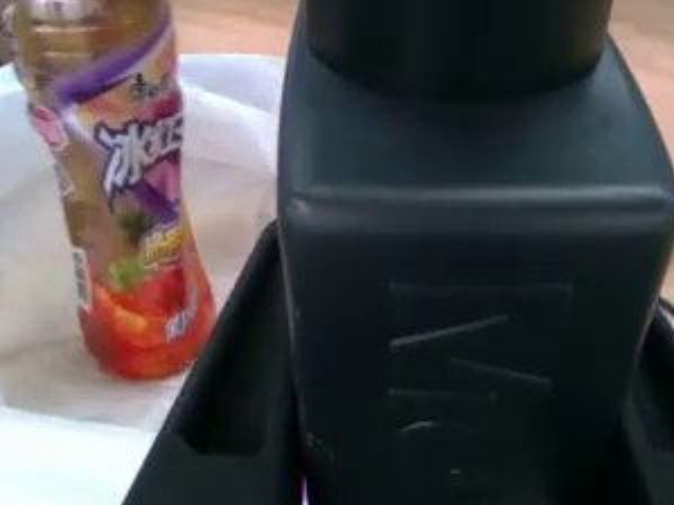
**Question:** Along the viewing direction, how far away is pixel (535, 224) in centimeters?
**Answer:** The distance from the camera to pixel (535, 224) comes out to 6.1 cm.

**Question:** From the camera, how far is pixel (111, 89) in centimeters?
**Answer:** In this image, the depth of pixel (111, 89) is roughly 29.1 cm.

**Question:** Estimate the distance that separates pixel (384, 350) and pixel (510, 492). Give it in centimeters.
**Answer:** The distance of pixel (384, 350) from pixel (510, 492) is about 2.8 cm.

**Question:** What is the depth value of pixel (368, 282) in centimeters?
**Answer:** Relative to the camera, pixel (368, 282) sits at a depth of 6.5 cm.

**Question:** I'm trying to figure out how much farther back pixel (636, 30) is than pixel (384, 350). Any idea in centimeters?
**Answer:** Pixel (636, 30) is farther from the camera than pixel (384, 350) by 43.7 cm.

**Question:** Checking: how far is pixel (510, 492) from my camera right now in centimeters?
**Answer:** The scene depth at pixel (510, 492) is 8.5 cm.

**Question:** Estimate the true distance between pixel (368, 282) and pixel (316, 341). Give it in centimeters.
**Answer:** The distance separating pixel (368, 282) and pixel (316, 341) is roughly 0.9 cm.

